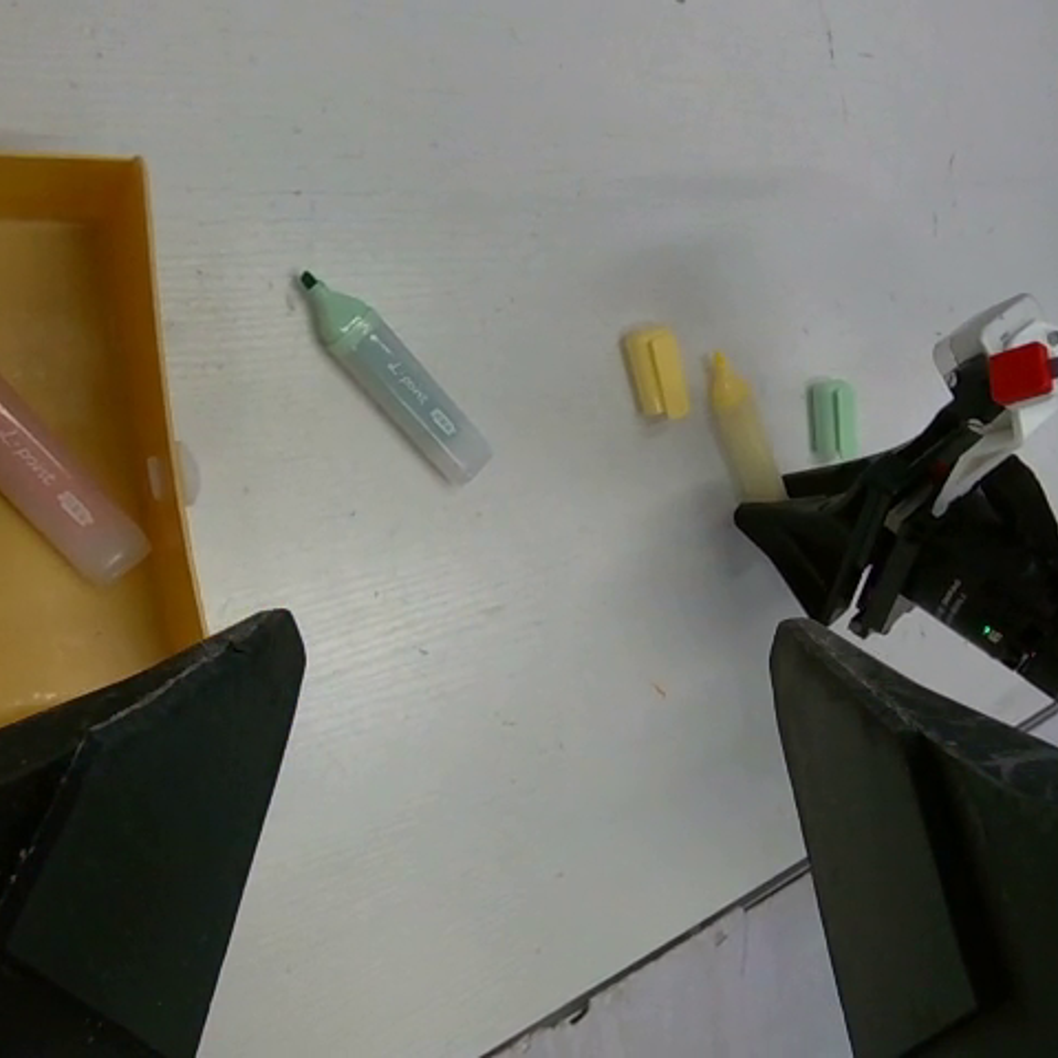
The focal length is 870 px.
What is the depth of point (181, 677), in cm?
11.1
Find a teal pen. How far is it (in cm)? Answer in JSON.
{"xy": [355, 336], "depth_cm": 33.1}
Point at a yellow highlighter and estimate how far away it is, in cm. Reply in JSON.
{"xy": [735, 406], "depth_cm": 45.7}
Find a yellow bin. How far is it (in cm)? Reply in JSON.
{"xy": [29, 247], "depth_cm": 27.6}
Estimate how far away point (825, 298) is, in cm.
49.4
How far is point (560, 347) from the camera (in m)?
0.397
